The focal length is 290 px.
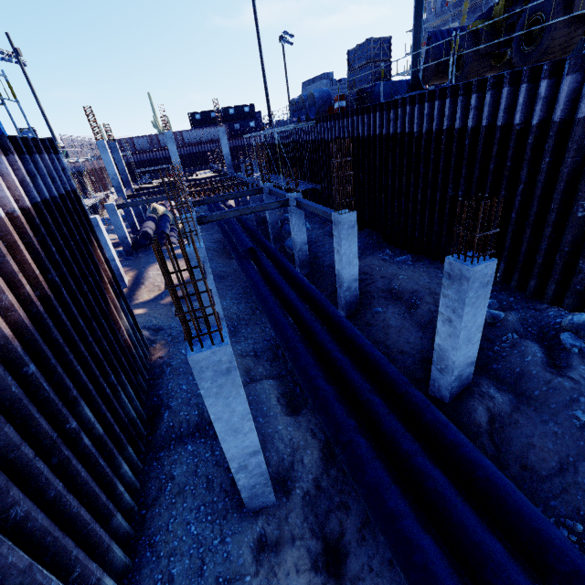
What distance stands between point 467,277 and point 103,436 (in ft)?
25.3

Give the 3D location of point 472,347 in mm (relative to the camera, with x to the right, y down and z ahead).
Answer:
(3859, 1188, 6285)

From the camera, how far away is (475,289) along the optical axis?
553 centimetres

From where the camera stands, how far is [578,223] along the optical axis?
23.9 feet

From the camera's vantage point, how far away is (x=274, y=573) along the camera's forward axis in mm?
5402

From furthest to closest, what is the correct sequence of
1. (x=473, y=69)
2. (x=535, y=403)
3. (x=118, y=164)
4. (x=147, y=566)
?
1. (x=118, y=164)
2. (x=473, y=69)
3. (x=535, y=403)
4. (x=147, y=566)

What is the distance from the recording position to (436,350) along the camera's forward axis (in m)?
6.78

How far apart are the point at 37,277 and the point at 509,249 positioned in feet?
39.4

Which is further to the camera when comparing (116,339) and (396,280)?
(396,280)

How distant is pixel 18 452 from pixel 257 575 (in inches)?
175

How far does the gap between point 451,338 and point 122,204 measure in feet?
72.3

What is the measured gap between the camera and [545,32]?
8.44 metres

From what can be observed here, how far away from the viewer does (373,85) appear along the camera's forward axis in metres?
14.3

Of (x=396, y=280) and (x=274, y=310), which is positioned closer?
(x=274, y=310)

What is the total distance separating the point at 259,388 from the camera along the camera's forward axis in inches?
356

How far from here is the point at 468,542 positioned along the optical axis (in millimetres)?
4137

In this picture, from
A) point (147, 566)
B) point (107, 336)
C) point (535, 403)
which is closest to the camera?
point (147, 566)

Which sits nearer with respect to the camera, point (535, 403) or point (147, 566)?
point (147, 566)

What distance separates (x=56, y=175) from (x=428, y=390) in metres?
10.8

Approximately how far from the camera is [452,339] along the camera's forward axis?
6.18m

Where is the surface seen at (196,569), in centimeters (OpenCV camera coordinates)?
(-177, 508, 536)

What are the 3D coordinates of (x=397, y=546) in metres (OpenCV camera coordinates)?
(1.53, 3.70, 4.27)

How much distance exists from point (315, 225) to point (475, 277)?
16.5 m
